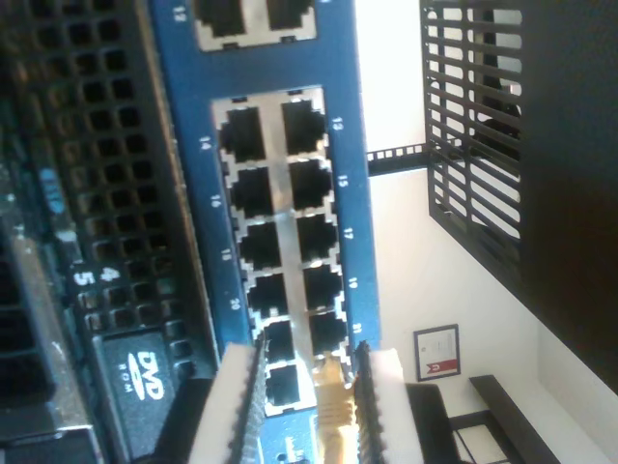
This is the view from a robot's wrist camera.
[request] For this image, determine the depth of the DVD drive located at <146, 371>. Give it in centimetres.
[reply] I'd say 13.9 cm.
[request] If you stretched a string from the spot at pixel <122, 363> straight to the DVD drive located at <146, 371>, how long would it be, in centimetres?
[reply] approx 0.6 cm
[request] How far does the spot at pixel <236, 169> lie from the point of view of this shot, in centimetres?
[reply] About 13.6 cm from the camera.
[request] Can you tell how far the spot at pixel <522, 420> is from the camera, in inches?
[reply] Somewhere near 150.7 in.
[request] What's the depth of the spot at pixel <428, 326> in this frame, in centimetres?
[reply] Approximately 394.9 cm.
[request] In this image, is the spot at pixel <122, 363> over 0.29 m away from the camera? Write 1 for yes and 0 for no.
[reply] 0
